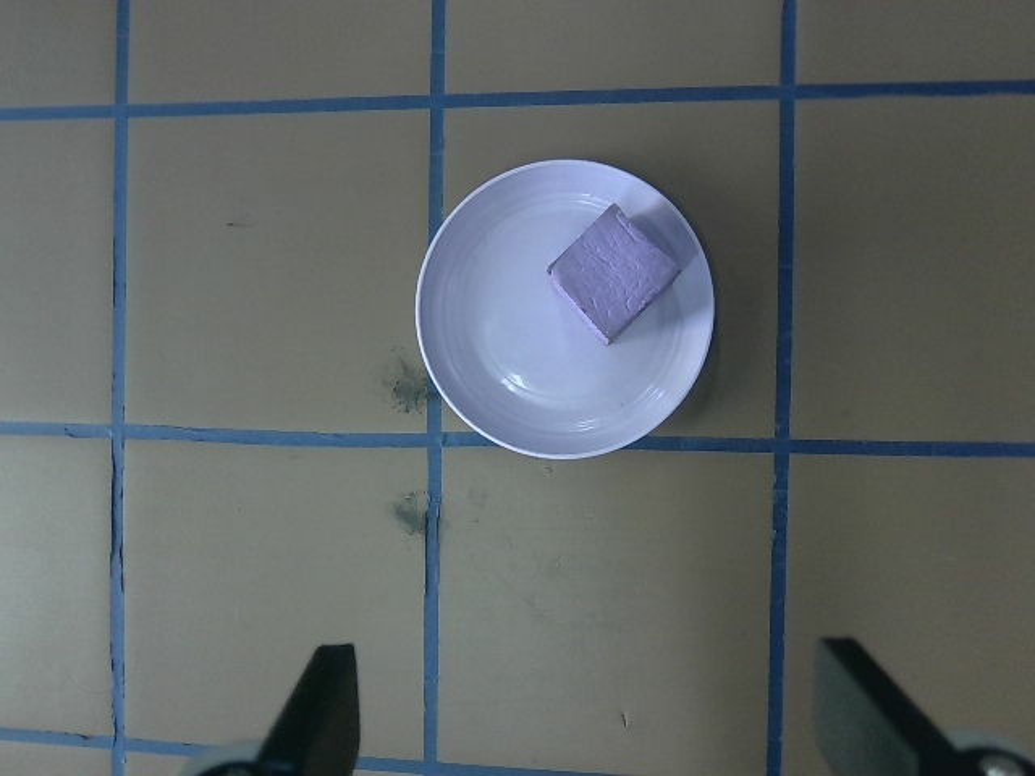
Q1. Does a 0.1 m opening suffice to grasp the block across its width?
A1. yes

